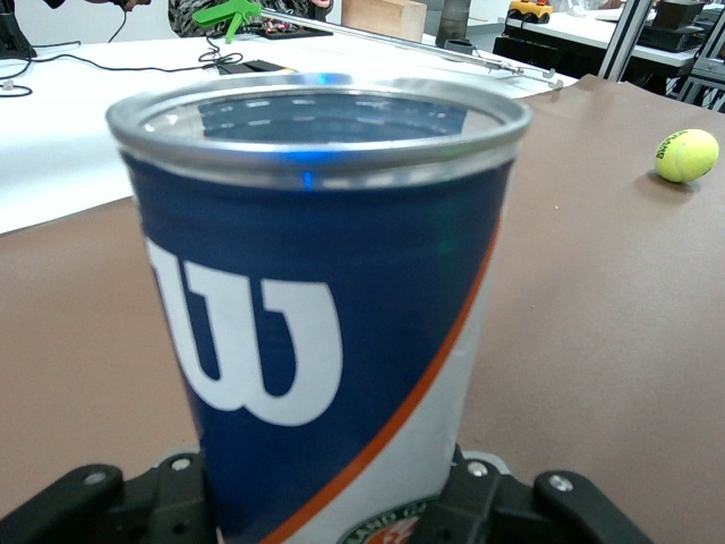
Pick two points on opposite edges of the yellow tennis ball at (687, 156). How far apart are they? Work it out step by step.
Real size ~ 6.8 cm
Edge pixels: (687, 129), (687, 181)
Size in pixels = 181 - 129 = 52 px
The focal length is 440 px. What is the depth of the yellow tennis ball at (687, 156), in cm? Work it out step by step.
Distance from the camera = focal length * real size / size in pixels = 440 * 6.8 / 52 = 57.5 cm
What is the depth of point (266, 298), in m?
0.069
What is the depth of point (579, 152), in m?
0.655
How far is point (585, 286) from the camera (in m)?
0.392
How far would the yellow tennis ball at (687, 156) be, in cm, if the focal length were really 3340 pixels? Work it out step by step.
Distance from the camera = focal length * real size / size in pixels = 3340 * 6.8 / 52 = 436.8 cm
